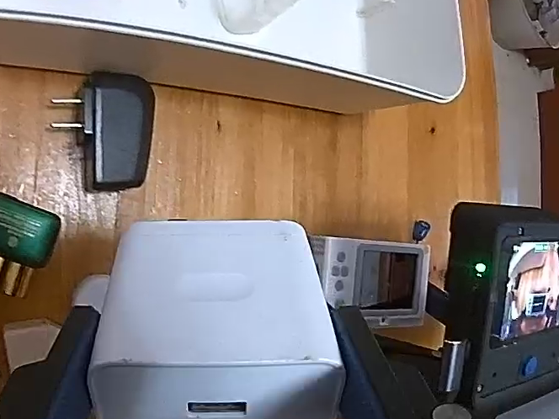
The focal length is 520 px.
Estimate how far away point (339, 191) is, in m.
0.322
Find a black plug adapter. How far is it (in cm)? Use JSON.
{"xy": [115, 129], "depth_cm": 24.5}
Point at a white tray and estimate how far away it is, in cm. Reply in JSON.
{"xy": [176, 54], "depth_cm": 21.5}
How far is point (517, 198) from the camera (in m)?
1.362
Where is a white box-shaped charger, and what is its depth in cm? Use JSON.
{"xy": [214, 331], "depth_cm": 10.2}
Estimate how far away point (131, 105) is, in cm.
24.8
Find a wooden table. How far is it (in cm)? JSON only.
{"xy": [252, 163], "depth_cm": 29.8}
